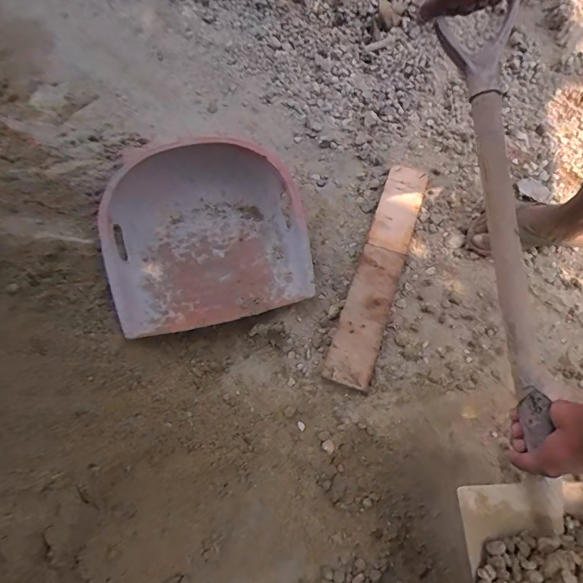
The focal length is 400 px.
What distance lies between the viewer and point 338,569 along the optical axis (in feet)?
2.15

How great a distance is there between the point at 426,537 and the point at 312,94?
3.414 feet

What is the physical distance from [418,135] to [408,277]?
14.95 inches

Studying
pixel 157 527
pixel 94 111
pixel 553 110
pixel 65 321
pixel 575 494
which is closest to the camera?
pixel 575 494

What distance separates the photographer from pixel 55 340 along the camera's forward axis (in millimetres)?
740

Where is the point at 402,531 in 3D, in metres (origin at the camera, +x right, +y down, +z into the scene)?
(0.185, 0.400, 0.672)

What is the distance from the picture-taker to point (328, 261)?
887mm

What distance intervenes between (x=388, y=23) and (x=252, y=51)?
388 mm

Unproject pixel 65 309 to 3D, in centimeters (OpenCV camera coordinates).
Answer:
(-43.6, 3.4, 77.7)

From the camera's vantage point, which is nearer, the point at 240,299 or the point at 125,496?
the point at 125,496

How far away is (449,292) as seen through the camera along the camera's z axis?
0.84 meters

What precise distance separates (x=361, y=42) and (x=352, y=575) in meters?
1.22

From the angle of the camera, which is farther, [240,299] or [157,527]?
[240,299]

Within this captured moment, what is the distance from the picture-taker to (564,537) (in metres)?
0.52

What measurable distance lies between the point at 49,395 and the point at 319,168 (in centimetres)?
75.0

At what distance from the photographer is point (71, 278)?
2.655ft

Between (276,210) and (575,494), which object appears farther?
(276,210)

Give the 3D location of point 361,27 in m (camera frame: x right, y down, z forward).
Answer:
(0.189, -0.716, 1.092)

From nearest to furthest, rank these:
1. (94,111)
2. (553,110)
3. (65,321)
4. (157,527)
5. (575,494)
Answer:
(575,494) → (157,527) → (65,321) → (553,110) → (94,111)

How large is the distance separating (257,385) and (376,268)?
1.130 feet

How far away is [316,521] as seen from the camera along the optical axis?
692 millimetres

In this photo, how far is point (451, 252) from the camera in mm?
877

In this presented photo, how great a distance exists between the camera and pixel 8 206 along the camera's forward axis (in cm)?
85.0
